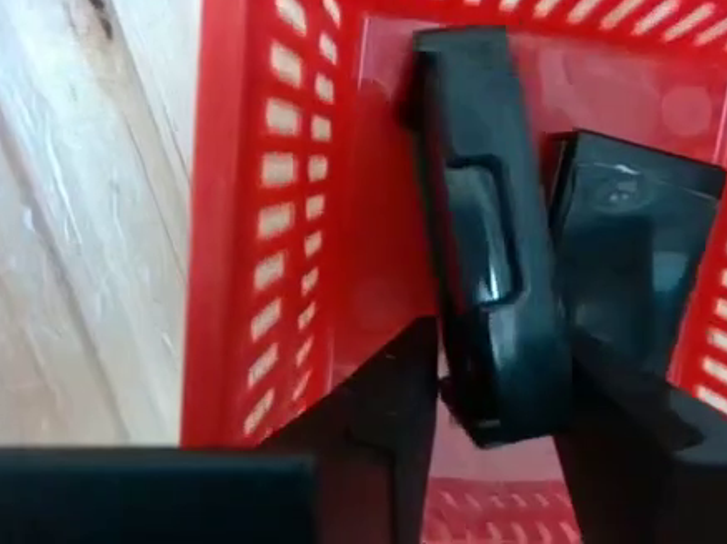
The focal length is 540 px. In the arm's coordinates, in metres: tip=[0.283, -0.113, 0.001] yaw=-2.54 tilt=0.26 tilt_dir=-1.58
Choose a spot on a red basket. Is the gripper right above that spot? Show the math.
Red basket: pixel (258, 195)
Going straight down, the gripper lands at: (491, 340)
Error right in the image ≈ -0.039 m
Error up in the image ≈ 0.030 m
Image right, in the arm's axes = (cos(yaw), sin(yaw)) = (cos(-2.54), sin(-2.54)) = (-0.824, -0.566)
Image up, in the arm's axes = (-sin(yaw), cos(yaw)) = (0.566, -0.824)
Move = error right × image right + error up × image up = -0.039 × (-0.824, -0.566) + 0.030 × (0.566, -0.824) = (0.049, -0.003) m
Target = tip + move = (0.283, -0.113) + (0.049, -0.003) = (0.332, -0.116) m
Distance to move = √(0.049² + (-0.003)²) = 0.049 m
Lined up (within 0.02 m)? 0.049 ≥ 0.02, so no
